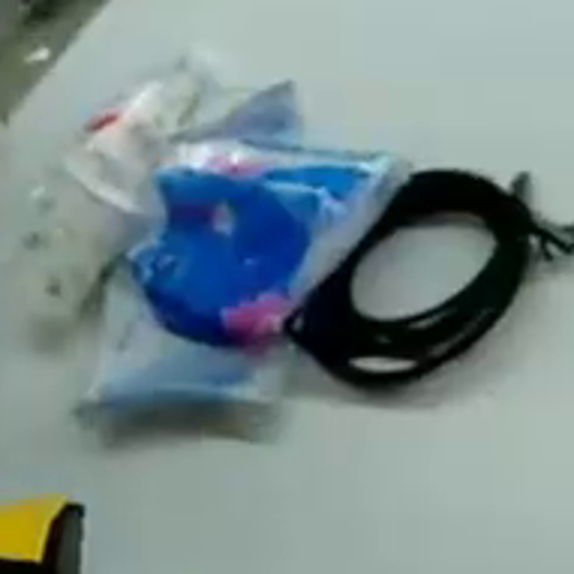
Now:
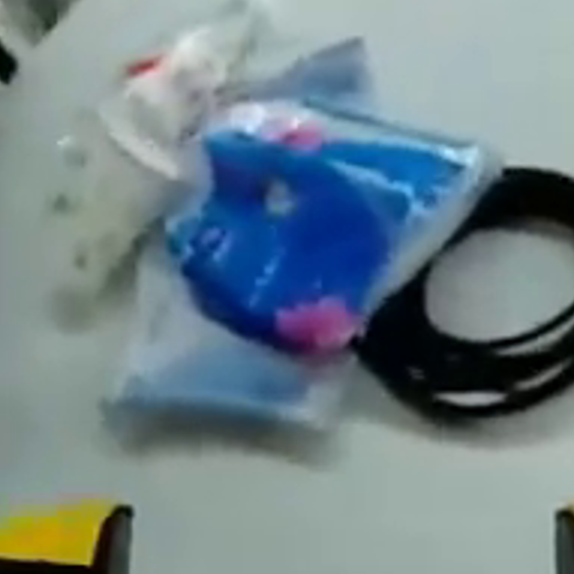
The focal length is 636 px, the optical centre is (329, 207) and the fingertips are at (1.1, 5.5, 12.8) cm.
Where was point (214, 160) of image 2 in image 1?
[167, 194]
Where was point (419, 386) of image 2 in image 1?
[348, 362]
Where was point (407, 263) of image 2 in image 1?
[328, 257]
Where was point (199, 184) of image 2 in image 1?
[155, 216]
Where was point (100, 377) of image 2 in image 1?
[75, 387]
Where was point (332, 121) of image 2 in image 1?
[266, 153]
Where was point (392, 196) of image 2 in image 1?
[306, 198]
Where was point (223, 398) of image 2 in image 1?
[183, 388]
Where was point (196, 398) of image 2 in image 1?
[160, 391]
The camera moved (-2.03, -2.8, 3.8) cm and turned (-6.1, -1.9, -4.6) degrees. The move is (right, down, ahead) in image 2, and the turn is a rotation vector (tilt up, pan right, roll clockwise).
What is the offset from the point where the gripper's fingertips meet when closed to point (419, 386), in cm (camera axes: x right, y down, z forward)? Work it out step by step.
In image 1: (348, 362)
Lens distortion: small
With the camera's turn undone = (348, 362) rotated by (6.1, 1.9, 4.6) degrees = (359, 294)
Disparity in y = 294 - 386 = -92 px
Pixels from centre = 294 - 207 = 87 px
Depth = (focal length × move down - pixels from centre × move ahead) / disparity = (636 × (-2.8) - 87 × 3.8) / (-92) = (-1780.8 - 330.6) / (-92) = -2111.4 / (-92) = 22.9 cm
Right of the camera ≈ 3.3 cm
Down from the camera ≈ 6.7 cm
From the fingertips = (right, down, depth) - fingertips = (3.3, 6.7, 22.9) - (1.1, 5.5, 12.8) = (2.2, 1.2, 10.1) cm
Between the fingers? no
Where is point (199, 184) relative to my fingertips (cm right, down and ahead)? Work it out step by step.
In image 1: (155, 216)
Lens distortion: small
With the camera's turn undone = (155, 216) rotated by (6.1, 1.9, 4.6) degrees = (179, 135)
Disparity in y = 135 - 184 = -49 px
Pixels from centre = 135 - 207 = -72 px
Depth = (focal length × move down - pixels from centre × move ahead) / disparity = (636 × (-2.8) - (-72) × 3.8) / (-49) = (-1780.8 - (-273.6)) / (-49) = -1507.2 / (-49) = 30.8 cm
Right of the camera = (x - centre x) × depth / focal length = (199 - 329) × 30.8 / 636 = -6.3 cm
Down from the camera = (y - centre y) × depth / focal length = (184 - 207) × 30.8 / 636 = -1.1 cm
From the fingertips = (right, down, depth) - fingertips = (-6.3, -1.1, 30.8) - (1.1, 5.5, 12.8) = (-7.4, -6.6, 18.0) cm
Between the fingers? no
